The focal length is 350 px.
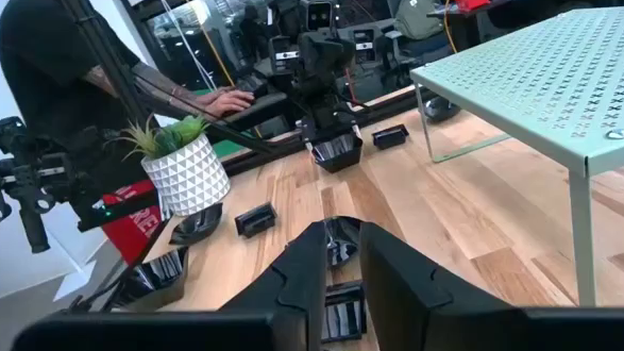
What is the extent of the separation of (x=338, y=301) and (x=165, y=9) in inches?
141.55

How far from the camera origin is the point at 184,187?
25.46 inches

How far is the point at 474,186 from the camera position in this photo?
1.360ft

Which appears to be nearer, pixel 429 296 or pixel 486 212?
pixel 429 296

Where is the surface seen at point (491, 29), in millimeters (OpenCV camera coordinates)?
(1539, -1252, 2932)

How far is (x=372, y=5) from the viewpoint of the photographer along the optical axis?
3.418 metres

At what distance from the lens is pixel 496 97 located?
0.906 feet

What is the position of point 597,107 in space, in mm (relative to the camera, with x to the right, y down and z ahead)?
(174, -41, 208)

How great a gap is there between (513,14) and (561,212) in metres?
3.059

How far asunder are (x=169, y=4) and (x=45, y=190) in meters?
3.099

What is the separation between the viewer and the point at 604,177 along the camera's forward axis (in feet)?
1.136

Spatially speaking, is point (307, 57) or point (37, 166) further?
point (37, 166)

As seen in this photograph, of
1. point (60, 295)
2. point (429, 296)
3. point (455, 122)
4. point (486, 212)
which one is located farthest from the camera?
point (60, 295)

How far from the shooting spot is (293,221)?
1.648ft

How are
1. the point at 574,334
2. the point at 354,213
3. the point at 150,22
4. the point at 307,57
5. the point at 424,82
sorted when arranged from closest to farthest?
the point at 574,334 → the point at 424,82 → the point at 354,213 → the point at 307,57 → the point at 150,22

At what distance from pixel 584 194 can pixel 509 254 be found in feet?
0.478

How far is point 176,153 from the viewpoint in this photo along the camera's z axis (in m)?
0.625

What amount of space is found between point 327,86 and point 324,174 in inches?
7.11

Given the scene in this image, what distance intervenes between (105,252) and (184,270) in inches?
121.78

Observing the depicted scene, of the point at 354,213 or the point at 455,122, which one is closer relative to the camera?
the point at 354,213

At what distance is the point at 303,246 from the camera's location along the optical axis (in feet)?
0.282

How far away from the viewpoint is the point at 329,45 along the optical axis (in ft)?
1.702

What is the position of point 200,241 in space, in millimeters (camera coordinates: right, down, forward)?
(-178, 106, 553)
